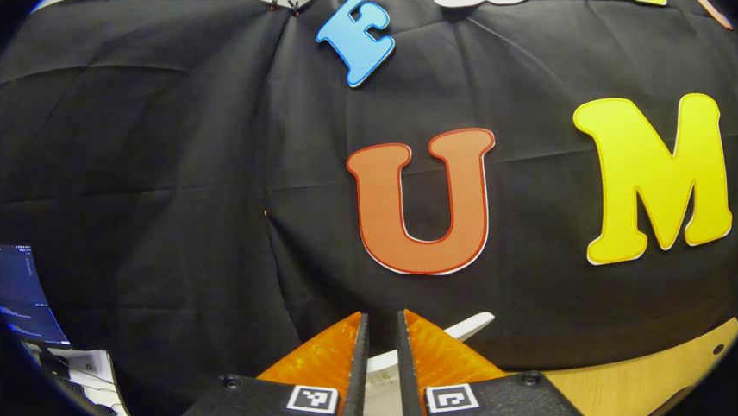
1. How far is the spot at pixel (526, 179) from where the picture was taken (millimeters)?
The spot at pixel (526, 179) sits about 390 millimeters away.
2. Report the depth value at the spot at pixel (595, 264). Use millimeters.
It's 325 millimeters away.
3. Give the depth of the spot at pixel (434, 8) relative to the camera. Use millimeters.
Its depth is about 448 millimeters.
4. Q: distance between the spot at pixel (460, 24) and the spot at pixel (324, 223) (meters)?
0.579 meters or so.
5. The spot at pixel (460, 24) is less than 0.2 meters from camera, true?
No.
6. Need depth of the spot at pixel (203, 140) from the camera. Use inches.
Estimated at 23.9 inches.
